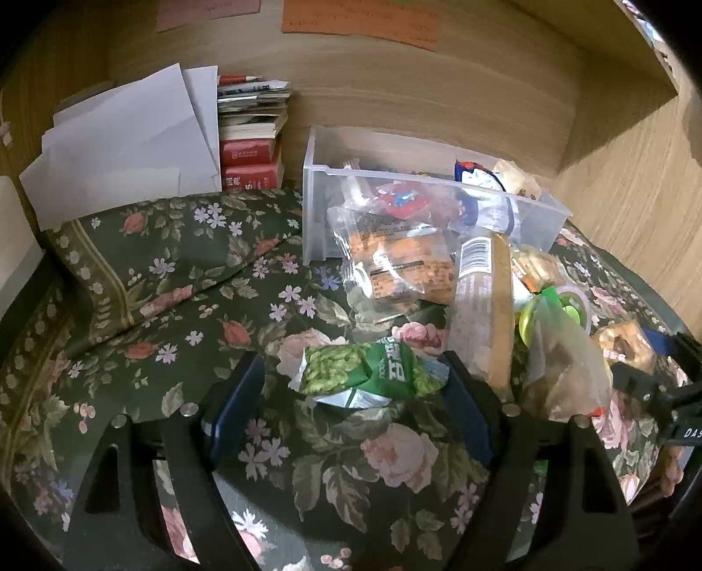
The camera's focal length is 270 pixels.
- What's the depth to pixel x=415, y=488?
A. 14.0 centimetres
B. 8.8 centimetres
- B
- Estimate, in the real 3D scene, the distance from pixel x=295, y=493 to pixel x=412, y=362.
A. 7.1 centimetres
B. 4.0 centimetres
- A
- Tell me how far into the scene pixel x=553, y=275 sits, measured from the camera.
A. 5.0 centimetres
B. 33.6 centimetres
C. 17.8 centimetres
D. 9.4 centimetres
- C
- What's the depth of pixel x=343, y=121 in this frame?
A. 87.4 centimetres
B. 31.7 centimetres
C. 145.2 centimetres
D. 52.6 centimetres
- B
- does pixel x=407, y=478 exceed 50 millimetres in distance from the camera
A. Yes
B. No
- A
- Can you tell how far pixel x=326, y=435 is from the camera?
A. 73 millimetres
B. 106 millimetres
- B
